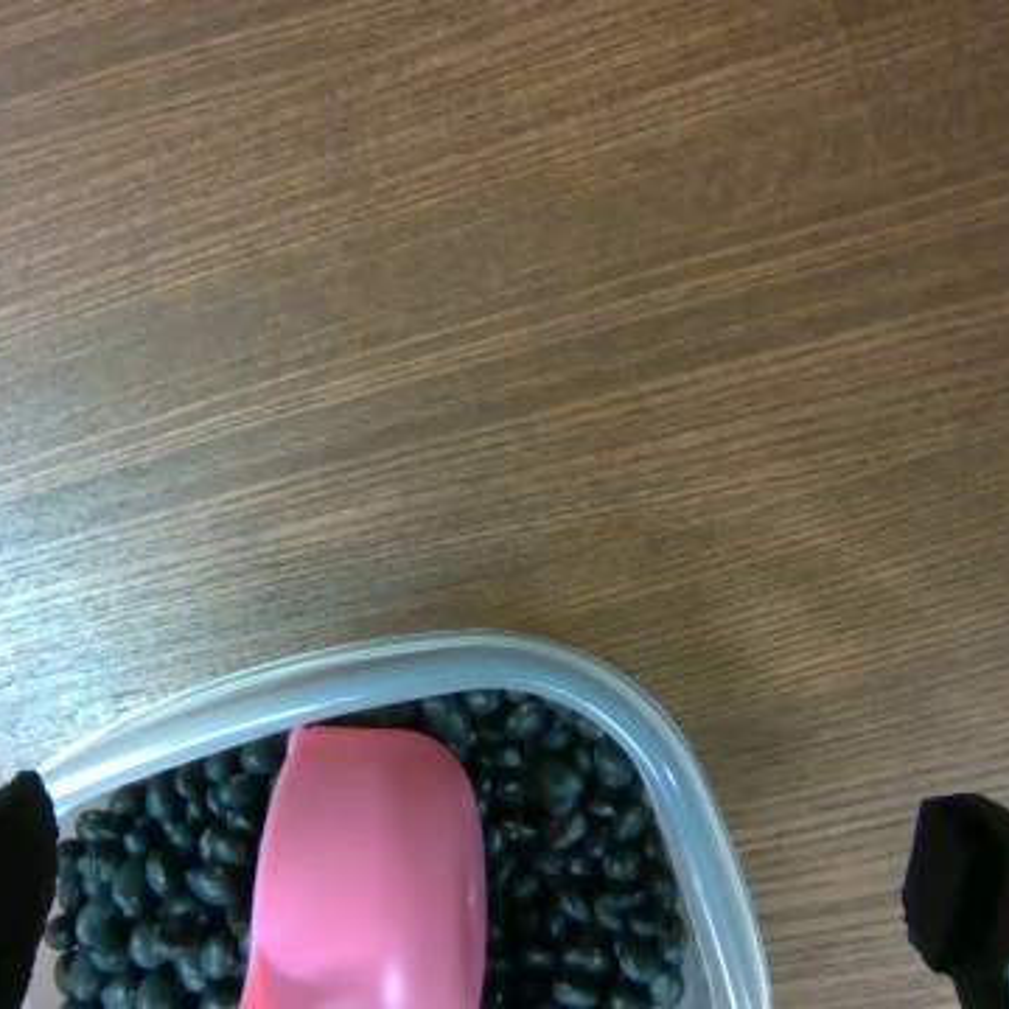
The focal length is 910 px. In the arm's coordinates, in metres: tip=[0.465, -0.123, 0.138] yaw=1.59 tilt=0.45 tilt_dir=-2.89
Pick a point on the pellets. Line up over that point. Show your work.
Pellets: at (575, 845)
Going straight down, the gripper lands at: (540, 689)
Gap right in the image ≈ 0.007 m
Gap up in the image ≈ -0.042 m
Image right, in the arm's axes = (cos(yaw), sin(yaw)) = (cos(1.59), sin(1.59)) = (-0.019, 1.000)
Image up, in the arm's axes = (-sin(yaw), cos(yaw)) = (-1.000, -0.019)
Move = gap right × image right + gap up × image up = 0.007 × (-0.019, 1.000) + (-0.042) × (-1.000, -0.019) = (0.042, 0.008) m
New position = tip + move = (0.465, -0.123) + (0.042, 0.008) = (0.507, -0.115) m
Distance to move = √(0.042² + 0.008²) = 0.043 m
Lined up already (within 0.02 m)? 0.043 ≥ 0.02, so no
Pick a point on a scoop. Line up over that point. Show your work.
Scoop: at (368, 853)
Going straight down, the gripper lands at: (540, 689)
Gap right in the image ≈ -0.031 m
Gap up in the image ≈ -0.030 m
Image right, in the arm's axes = (cos(yaw), sin(yaw)) = (cos(1.59), sin(1.59)) = (-0.019, 1.000)
Image up, in the arm's axes = (-sin(yaw), cos(yaw)) = (-1.000, -0.019)
Move = gap right × image right + gap up × image up = -0.031 × (-0.019, 1.000) + (-0.030) × (-1.000, -0.019) = (0.031, -0.030) m
New position = tip + move = (0.465, -0.123) + (0.031, -0.030) = (0.496, -0.153) m
Distance to move = √(0.031² + (-0.030)²) = 0.043 m
Lined up already (within 0.02 m)? 0.043 ≥ 0.02, so no
